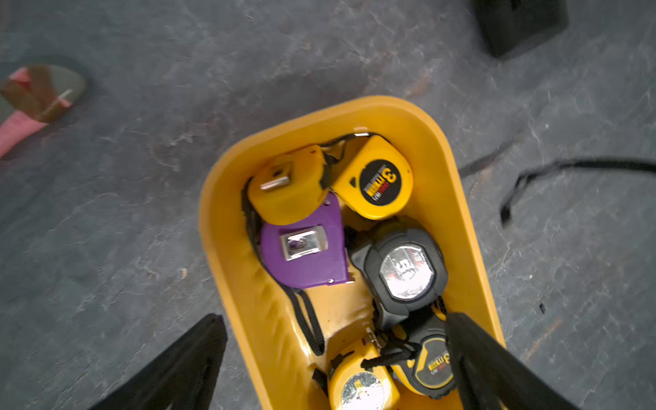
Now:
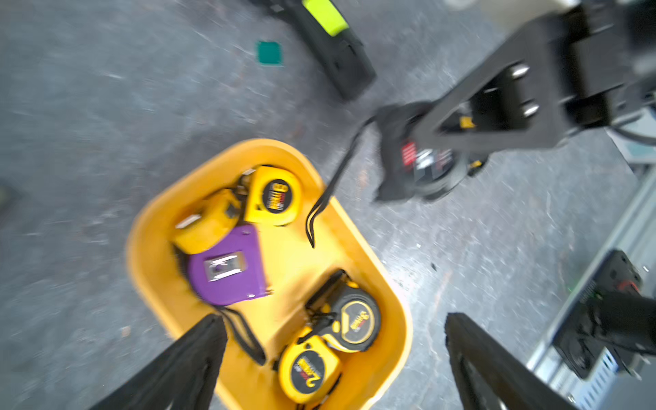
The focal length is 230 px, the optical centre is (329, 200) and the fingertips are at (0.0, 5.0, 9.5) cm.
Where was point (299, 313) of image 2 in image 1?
[362, 321]
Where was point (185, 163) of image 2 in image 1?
[279, 96]
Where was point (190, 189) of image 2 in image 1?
[286, 138]
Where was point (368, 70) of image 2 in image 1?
[561, 13]
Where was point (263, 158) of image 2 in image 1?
[383, 122]
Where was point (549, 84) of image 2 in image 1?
out of view
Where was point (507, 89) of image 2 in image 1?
out of view
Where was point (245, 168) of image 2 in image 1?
[356, 128]
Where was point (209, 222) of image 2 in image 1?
[297, 192]
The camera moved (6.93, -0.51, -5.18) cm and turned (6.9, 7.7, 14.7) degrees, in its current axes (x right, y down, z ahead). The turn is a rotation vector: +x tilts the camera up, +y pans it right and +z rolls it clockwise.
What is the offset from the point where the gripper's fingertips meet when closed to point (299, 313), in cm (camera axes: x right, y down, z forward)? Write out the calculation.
Same point in image 1: (362, 321)
Lens distortion: small
With the camera's turn undone = (362, 321) rotated by (-6.9, -7.7, -14.7) degrees = (367, 346)
Disparity in x = 367 - 299 = 68 px
Pixels from centre = 367 - 329 = 38 px
Depth = (focal length · move right - pixels from centre · move ahead) / disparity = (230 · 6.93 - 38 · (-5.18)) / 68 = (1593.9 - (-196.84)) / 68 = 1790.74 / 68 = 26.3 cm
Right of the camera ≈ -3.4 cm
Down from the camera ≈ 12.1 cm
Offset = (right, down, depth) - fingertips = (-3.4, 12.1, 26.3) - (0.0, 5.0, 9.5) = (-3.4, 7.1, 16.8) cm
Between the fingers? no
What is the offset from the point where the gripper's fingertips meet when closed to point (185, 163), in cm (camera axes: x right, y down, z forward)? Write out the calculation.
Same point in image 1: (279, 96)
Lens distortion: small
With the camera's turn undone = (279, 96) rotated by (-6.9, -7.7, -14.7) degrees = (227, 143)
Disparity in x = 227 - 185 = 42 px
Pixels from centre = 227 - 329 = -102 px
Depth = (focal length · move right - pixels from centre · move ahead) / disparity = (230 · 6.93 - (-102) · (-5.18)) / 42 = (1593.9 - 528.36) / 42 = 1065.54 / 42 = 25.4 cm
Right of the camera ≈ -15.9 cm
Down from the camera ≈ -3.8 cm
Offset = (right, down, depth) - fingertips = (-15.9, -3.8, 25.4) - (0.0, 5.0, 9.5) = (-15.9, -8.8, 15.9) cm
Between the fingers? no
